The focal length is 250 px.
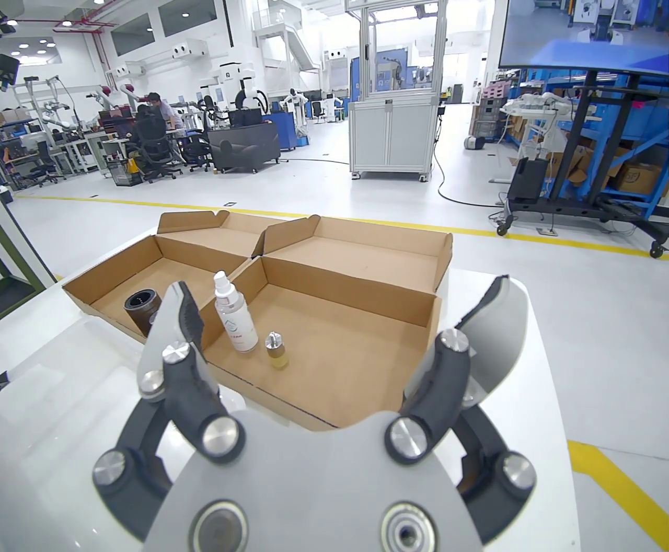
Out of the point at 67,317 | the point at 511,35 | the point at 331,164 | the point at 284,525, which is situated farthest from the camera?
the point at 331,164

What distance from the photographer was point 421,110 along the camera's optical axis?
2162 mm

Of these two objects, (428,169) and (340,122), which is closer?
(428,169)

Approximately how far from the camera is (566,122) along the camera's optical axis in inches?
66.34

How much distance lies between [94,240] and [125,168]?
2237mm

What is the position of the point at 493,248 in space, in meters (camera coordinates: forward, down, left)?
(1.525, -0.110, -1.068)

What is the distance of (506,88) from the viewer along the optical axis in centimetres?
315.2

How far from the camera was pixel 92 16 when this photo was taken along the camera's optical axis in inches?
191.62

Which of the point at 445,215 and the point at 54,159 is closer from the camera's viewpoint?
the point at 445,215

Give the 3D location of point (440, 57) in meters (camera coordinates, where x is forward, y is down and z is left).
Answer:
(2.017, -1.789, -1.006)

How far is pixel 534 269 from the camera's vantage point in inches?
51.87

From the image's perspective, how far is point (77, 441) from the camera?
29.1cm

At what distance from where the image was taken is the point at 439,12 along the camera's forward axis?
186.6 centimetres

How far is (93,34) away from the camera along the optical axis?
528.6 centimetres

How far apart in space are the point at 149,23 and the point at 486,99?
7.253m

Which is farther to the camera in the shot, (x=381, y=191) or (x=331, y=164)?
(x=331, y=164)

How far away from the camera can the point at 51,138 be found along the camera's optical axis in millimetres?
4280

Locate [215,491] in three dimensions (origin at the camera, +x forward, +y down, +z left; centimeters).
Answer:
(4.8, 4.6, 2.2)

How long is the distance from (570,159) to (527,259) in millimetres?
840

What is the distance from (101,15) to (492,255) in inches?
350.39

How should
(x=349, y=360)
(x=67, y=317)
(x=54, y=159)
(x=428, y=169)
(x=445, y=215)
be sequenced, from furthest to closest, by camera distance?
(x=54, y=159) > (x=428, y=169) > (x=445, y=215) > (x=67, y=317) > (x=349, y=360)

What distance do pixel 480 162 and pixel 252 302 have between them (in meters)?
3.550

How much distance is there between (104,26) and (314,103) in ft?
17.998
